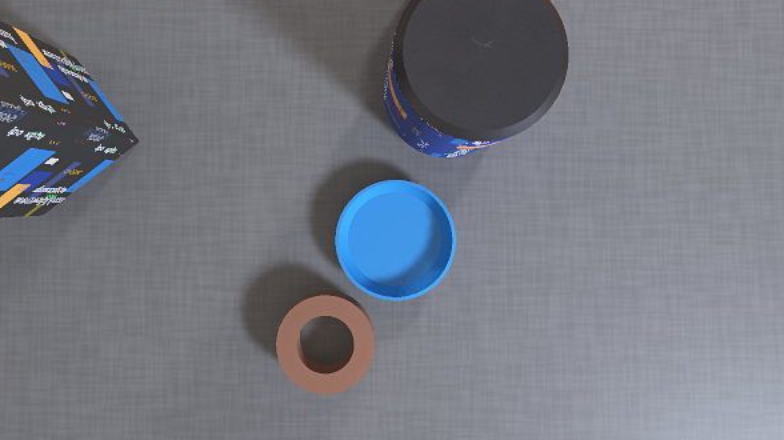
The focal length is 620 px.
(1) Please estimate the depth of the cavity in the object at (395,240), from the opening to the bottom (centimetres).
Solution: 1
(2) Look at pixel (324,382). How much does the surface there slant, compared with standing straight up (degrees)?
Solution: 90
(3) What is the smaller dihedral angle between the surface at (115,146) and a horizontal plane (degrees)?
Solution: 90
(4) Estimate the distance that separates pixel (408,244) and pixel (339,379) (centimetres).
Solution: 8
